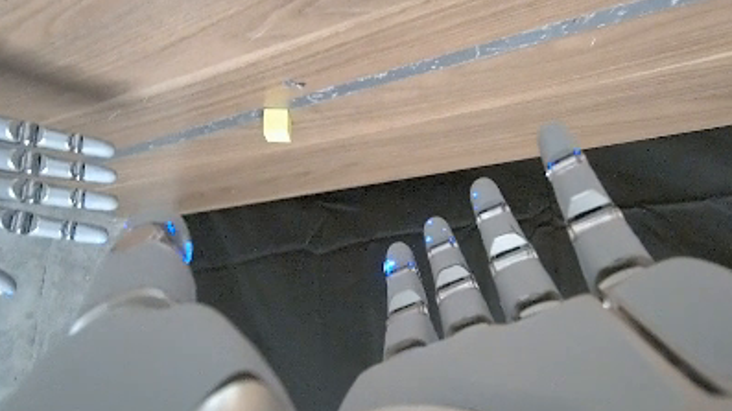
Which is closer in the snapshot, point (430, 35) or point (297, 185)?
point (430, 35)

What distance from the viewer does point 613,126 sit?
0.473 m

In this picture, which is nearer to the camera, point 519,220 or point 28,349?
point 519,220

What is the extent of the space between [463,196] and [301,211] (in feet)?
0.988

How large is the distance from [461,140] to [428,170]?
10.3 centimetres

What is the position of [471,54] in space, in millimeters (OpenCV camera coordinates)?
(96, -123, 365)

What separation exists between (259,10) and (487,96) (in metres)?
0.231

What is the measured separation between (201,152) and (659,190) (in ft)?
2.026

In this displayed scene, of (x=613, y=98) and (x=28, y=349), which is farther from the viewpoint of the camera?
(x=28, y=349)

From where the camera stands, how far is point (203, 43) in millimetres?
372

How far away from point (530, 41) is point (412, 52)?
101 millimetres

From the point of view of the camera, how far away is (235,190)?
28.97 inches

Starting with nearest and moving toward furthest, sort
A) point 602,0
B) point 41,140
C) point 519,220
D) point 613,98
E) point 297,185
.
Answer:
point 602,0
point 41,140
point 613,98
point 519,220
point 297,185

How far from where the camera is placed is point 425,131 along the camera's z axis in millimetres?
507

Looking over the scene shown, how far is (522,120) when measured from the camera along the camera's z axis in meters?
0.471

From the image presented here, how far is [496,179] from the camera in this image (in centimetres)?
62.1

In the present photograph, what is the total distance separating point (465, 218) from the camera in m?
0.622

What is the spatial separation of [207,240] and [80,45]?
534mm

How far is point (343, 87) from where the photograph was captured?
423mm

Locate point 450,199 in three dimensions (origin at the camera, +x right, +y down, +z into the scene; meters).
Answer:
(0.138, -0.007, 0.642)

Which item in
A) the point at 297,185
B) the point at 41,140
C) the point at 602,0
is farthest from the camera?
the point at 297,185

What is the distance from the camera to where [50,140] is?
0.365 metres

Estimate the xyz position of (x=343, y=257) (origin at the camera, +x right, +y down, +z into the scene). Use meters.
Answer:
(-0.033, 0.082, 0.701)
